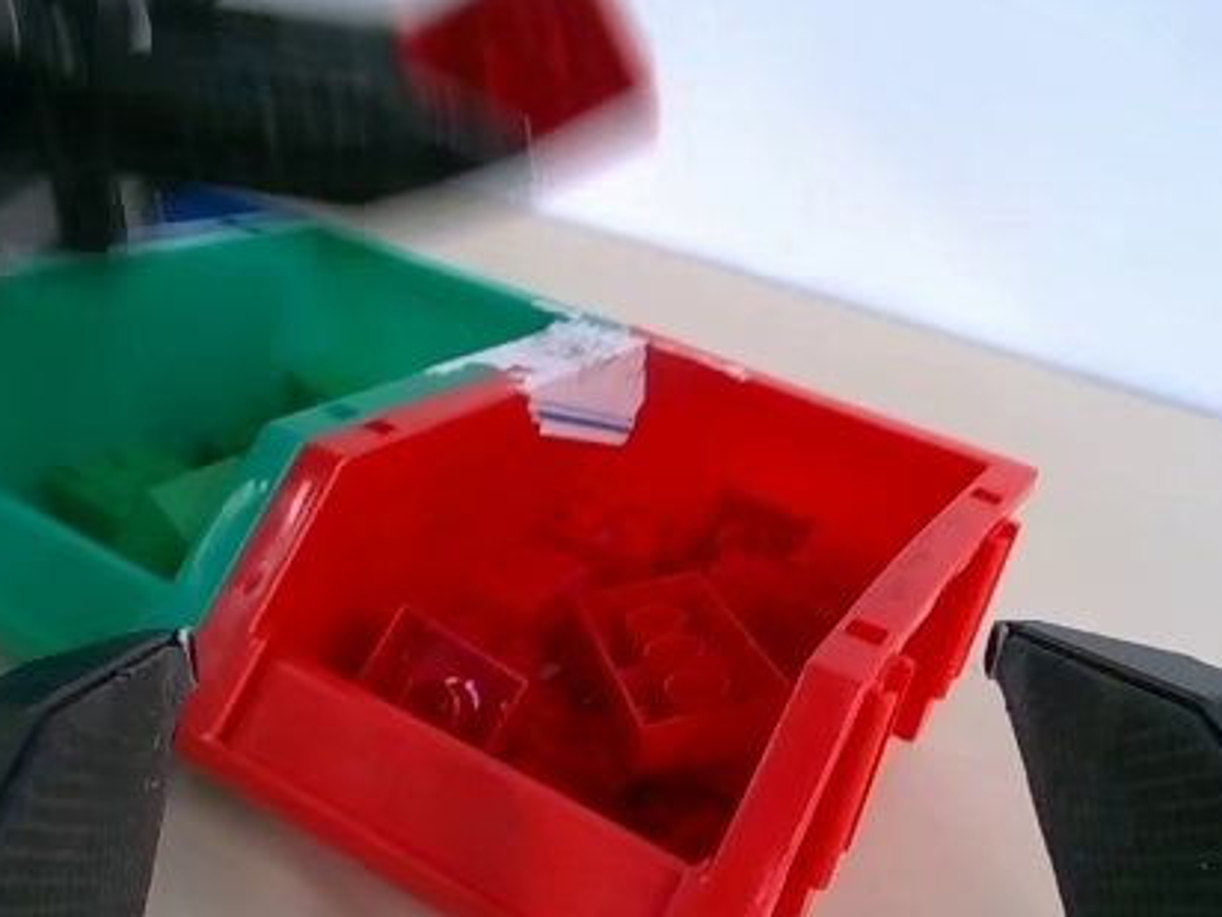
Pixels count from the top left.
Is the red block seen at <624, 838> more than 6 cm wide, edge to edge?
yes

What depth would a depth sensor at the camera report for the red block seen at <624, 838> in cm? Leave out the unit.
19.8

